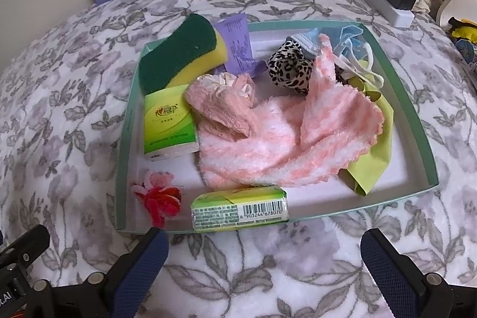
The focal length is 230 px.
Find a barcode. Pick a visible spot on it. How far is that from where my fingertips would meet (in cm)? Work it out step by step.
Where the fingertips would meet: pixel (264, 224), depth: about 12.9 cm
Barcode: pixel (264, 208), depth: about 14.8 cm
Ahead = object depth - fingertip depth = 14.8 - 12.9 = 1.9 cm
Right of the fingertips: about 0.0 cm
Down from the fingertips: about -0.6 cm
Distance = sqrt(ahead^2 + right^2 + down^2) = sqrt(1.9^2 + 0.0^2 + (-0.6)^2) = 2.0 cm
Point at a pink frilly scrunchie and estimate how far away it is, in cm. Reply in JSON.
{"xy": [222, 101], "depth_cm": 15.2}
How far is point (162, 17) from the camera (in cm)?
31.7
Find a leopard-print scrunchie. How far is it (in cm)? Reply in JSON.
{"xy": [291, 67], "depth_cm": 21.5}
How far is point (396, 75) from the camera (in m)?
0.22
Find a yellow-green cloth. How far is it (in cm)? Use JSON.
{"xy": [371, 159], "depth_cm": 18.9}
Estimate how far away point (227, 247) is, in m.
0.18
